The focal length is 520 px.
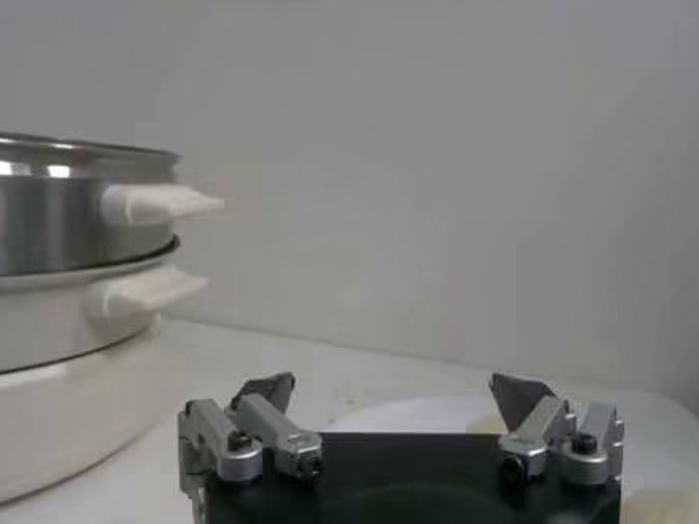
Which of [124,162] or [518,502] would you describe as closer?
[518,502]

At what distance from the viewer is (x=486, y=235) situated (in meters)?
0.609

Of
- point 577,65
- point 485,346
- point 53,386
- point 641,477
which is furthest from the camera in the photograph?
point 485,346

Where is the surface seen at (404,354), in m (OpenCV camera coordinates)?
(0.070, 0.117, 0.653)

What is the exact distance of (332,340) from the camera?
669mm

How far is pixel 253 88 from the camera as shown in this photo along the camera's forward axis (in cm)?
63.8

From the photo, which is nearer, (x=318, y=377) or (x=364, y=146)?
(x=318, y=377)

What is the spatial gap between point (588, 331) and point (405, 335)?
219 millimetres

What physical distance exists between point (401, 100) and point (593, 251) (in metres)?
0.283

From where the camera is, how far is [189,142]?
66.7 cm

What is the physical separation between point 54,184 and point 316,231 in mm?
374

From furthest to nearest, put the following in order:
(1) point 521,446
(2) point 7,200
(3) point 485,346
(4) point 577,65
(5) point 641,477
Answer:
(3) point 485,346 > (4) point 577,65 > (5) point 641,477 > (2) point 7,200 > (1) point 521,446

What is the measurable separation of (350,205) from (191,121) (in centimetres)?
22.9

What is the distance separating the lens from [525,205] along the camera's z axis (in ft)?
1.950

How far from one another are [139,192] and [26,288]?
83 mm

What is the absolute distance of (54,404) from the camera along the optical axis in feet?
1.041

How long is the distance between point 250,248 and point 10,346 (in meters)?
0.385

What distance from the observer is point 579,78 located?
1.826ft

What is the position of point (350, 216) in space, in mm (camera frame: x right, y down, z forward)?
(2, -55, 638)

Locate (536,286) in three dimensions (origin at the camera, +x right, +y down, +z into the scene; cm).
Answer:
(22.2, 2.9, 61.0)

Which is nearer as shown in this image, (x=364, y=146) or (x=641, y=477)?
(x=641, y=477)

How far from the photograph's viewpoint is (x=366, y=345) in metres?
0.661

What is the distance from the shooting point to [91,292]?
0.325 metres
